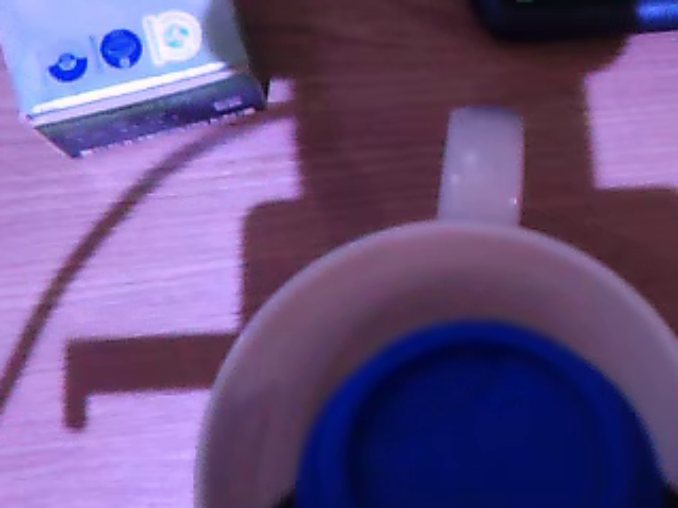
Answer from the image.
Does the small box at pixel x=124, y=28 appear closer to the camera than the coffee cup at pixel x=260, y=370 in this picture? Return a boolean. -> False
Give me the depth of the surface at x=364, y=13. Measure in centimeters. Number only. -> 24.3
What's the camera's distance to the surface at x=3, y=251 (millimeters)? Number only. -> 239
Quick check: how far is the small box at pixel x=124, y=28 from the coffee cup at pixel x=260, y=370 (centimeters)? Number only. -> 9.3
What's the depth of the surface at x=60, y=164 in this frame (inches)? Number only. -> 9.5
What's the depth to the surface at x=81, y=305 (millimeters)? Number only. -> 236
